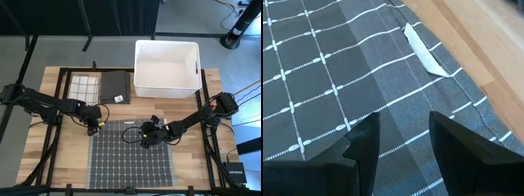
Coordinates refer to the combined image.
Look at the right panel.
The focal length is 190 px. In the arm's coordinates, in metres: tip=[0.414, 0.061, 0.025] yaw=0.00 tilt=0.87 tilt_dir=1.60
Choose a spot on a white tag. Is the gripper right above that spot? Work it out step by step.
White tag: at (424, 56)
Going straight down, the gripper lands at: (404, 136)
Error right in the picture ≈ 0.019 m
Error up in the picture ≈ 0.070 m
Picture right, in the arm's axes = (cos(yaw), sin(yaw)) = (cos(0.00), sin(0.00)) = (1.000, 0.000)
Picture up, in the arm's axes = (-sin(yaw), cos(yaw)) = (0.000, 1.000)
Move = error right × picture right + error up × picture up = 0.019 × (1.000, 0.000) + 0.070 × (0.000, 1.000) = (0.019, 0.070) m
Goal = tip + move = (0.414, 0.061) + (0.019, 0.070) = (0.433, 0.131) m
Length of the move = √(0.019² + 0.070²) = 0.073 m
Lined up (within 0.02 m)? 0.073 ≥ 0.02, so no
